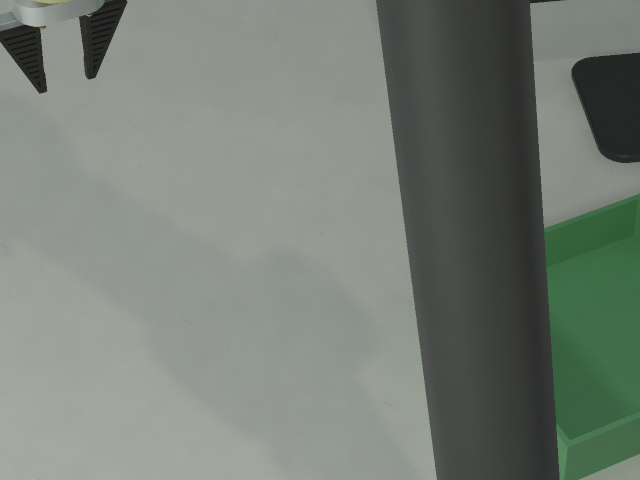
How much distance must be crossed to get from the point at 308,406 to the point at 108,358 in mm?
188

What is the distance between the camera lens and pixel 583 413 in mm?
1328

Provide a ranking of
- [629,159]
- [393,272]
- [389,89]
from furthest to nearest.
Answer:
[629,159] > [393,272] > [389,89]

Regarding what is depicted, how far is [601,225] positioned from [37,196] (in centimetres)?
55.1

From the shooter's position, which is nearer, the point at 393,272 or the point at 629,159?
the point at 393,272

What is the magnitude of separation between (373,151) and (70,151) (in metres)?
0.310

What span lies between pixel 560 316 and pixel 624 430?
172 millimetres

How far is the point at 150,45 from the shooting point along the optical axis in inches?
68.71

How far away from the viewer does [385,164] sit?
158.1 centimetres

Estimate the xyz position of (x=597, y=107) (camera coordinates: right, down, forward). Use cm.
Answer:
(28.5, -13.6, 162.1)

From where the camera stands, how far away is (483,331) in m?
0.844

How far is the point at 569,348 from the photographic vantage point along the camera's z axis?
1.383 meters

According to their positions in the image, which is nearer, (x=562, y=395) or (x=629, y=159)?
(x=562, y=395)

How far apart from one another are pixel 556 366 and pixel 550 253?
0.416ft

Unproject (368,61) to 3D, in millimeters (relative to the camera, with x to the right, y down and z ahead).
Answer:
(53, -193, 1710)

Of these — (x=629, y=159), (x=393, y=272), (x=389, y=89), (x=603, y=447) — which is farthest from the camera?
(x=629, y=159)

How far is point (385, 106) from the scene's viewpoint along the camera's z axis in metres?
1.650

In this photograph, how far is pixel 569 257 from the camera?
1.466m

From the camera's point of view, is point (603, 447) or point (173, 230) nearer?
point (603, 447)

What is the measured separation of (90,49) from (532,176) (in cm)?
43.6

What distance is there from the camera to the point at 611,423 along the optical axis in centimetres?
126.0

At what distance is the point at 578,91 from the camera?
5.403 ft

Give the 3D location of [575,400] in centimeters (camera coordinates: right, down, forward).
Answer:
(21.7, 13.6, 133.9)
